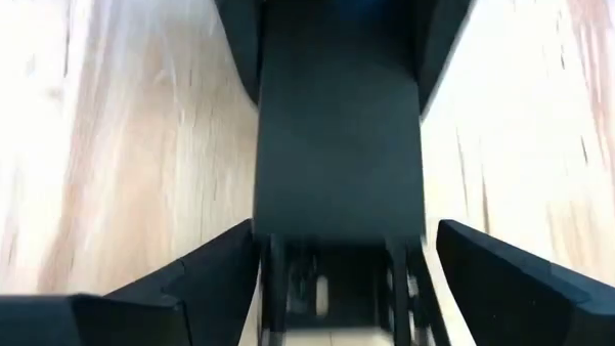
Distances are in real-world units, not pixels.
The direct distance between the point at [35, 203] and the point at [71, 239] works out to 18 mm.
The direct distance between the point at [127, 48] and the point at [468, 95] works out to 162 mm.
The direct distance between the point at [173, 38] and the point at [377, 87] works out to 94 mm.
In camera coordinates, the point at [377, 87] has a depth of 104 mm.
